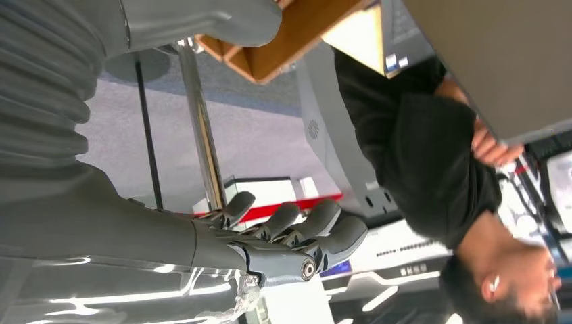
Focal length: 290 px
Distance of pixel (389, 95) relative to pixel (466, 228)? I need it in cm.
Somewhere around 31.6 cm.
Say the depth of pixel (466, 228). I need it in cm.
It's roughly 58.9 cm from the lens.
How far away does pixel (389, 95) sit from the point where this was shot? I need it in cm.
The depth is 62.2 cm.
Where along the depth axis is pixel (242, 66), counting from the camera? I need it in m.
Approximately 0.227 m.
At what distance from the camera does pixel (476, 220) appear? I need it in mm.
The depth is 586 mm.
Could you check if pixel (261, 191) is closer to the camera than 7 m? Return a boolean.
True
